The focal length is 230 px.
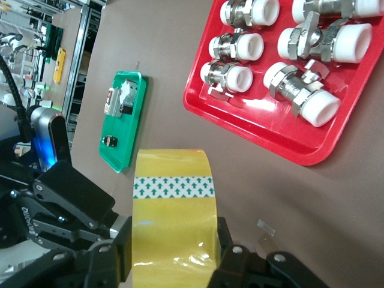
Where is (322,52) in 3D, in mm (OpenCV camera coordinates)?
(153, -110, 274)

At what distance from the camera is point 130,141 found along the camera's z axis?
0.744 metres

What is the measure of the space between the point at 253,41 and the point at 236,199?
267 mm

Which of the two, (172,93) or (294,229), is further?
(172,93)

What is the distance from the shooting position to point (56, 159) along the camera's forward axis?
26.7 centimetres

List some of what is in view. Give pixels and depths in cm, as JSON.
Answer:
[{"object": "tape", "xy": [174, 204], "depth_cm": 13.9}]

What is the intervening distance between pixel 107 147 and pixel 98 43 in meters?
0.685

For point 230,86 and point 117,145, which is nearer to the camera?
point 230,86

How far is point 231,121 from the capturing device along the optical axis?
410mm

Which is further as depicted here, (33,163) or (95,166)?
(95,166)

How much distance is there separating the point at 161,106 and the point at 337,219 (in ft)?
1.605

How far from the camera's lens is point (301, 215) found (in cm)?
31.5

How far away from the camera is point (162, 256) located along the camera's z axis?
5.19 inches

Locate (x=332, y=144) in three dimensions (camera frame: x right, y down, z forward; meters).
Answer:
(0.162, -0.001, 0.268)

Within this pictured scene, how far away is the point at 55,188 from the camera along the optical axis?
0.224 m

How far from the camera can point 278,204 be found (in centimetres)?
34.2

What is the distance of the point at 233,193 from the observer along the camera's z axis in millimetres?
411

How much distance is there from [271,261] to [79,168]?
130.9cm
